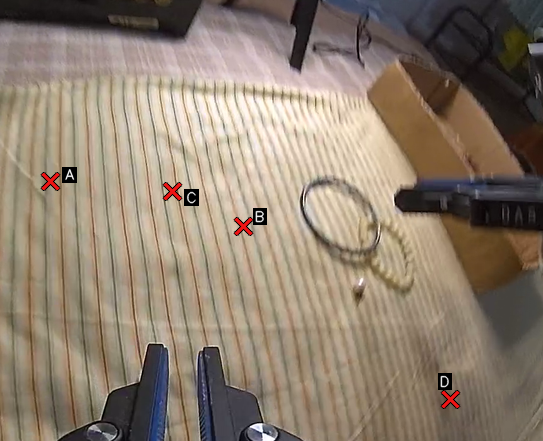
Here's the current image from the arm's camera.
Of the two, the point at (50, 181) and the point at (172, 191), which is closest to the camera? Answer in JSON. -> {"value": "point at (50, 181)"}
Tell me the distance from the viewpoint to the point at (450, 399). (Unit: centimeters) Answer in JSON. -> {"value_cm": 26.6}
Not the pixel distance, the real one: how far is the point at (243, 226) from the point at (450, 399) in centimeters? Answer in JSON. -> {"value_cm": 21.5}
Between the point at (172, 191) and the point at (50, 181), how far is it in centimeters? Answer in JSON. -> {"value_cm": 7.6}
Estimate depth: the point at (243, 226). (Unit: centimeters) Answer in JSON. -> {"value_cm": 25.2}
